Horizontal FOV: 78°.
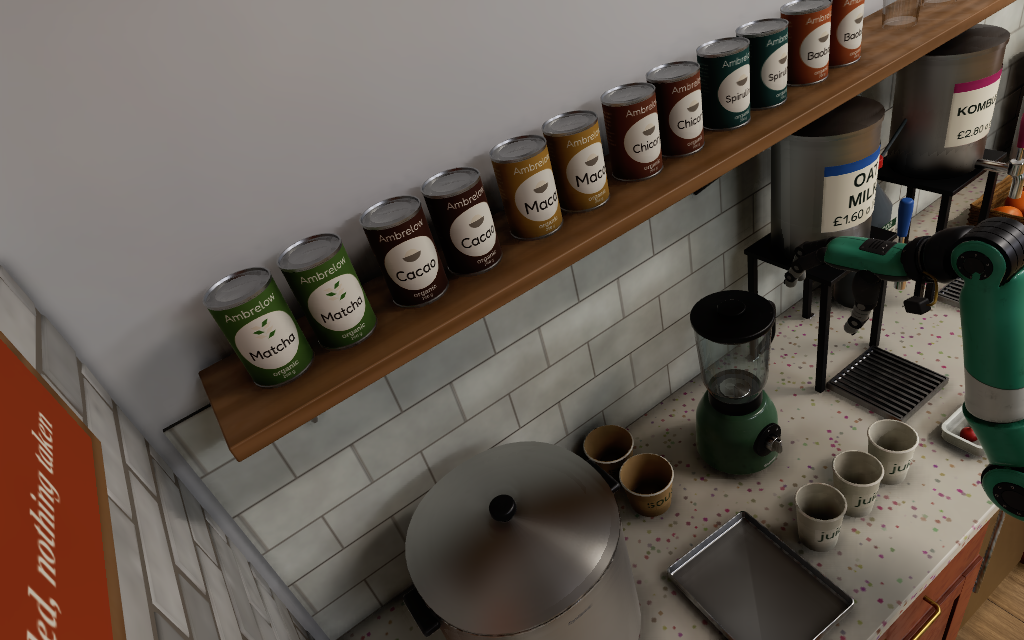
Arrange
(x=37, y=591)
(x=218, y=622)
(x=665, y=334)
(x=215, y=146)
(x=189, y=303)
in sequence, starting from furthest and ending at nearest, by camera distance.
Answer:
(x=665, y=334), (x=189, y=303), (x=215, y=146), (x=218, y=622), (x=37, y=591)

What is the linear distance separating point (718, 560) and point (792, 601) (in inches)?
5.41

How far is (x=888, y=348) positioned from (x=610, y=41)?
0.997m

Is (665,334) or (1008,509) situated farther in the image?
(665,334)

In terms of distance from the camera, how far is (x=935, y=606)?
1.138 metres

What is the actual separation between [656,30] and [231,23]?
27.27 inches

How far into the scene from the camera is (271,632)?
3.017 ft

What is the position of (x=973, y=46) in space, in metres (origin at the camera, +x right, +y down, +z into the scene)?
(0.927, -0.549, 1.283)

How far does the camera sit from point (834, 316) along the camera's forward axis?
1626 mm

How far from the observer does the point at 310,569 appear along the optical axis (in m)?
1.133

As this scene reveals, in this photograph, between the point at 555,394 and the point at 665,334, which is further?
the point at 665,334

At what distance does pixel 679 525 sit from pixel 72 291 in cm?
108.5

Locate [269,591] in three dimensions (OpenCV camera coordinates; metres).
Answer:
(-0.408, 0.456, 1.073)

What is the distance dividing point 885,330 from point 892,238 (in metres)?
0.318

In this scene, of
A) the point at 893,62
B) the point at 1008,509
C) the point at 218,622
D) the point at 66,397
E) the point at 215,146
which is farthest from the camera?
the point at 893,62

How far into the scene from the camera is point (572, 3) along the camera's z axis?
99.0 cm

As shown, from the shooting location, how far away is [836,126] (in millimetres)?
1145

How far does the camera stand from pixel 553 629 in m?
0.873

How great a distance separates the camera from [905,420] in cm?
132.5

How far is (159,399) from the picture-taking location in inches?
34.53

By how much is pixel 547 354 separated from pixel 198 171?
2.285 feet

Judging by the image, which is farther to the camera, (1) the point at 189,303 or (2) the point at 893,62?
(2) the point at 893,62

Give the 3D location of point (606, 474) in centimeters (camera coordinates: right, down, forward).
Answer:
(15.8, 25.8, 106.6)
